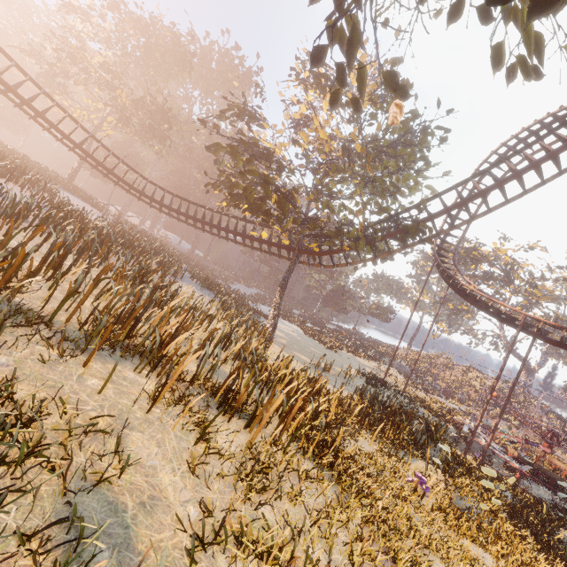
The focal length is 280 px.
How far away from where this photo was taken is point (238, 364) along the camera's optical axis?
32.3ft

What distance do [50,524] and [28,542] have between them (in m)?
0.23

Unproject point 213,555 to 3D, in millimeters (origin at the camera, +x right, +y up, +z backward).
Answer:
(-759, -2965, -3096)

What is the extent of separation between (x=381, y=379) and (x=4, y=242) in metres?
25.7

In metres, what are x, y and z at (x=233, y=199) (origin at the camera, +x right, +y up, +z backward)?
(-2.99, 5.00, -16.94)

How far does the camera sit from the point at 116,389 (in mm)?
4809

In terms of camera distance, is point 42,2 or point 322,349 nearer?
point 322,349

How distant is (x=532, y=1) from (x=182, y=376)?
7.77 m

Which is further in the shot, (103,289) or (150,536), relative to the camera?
(103,289)

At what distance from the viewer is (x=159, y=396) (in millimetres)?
4742

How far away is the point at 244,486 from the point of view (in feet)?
14.7

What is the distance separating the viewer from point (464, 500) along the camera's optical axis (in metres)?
10.1

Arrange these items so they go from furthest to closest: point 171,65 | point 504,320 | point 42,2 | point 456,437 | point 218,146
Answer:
point 42,2 > point 171,65 > point 456,437 > point 504,320 > point 218,146

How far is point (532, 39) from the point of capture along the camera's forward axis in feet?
9.83

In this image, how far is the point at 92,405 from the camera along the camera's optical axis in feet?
13.5

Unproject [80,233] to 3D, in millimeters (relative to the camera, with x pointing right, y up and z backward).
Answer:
(-7262, 1788, -10125)

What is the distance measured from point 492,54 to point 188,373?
24.7 feet

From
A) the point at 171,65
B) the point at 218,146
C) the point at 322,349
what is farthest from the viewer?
the point at 171,65

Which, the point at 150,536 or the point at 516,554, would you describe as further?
the point at 516,554

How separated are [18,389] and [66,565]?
2.41 m

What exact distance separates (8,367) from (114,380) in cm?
153

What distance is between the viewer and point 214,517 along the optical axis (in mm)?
3242

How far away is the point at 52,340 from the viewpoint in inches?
194
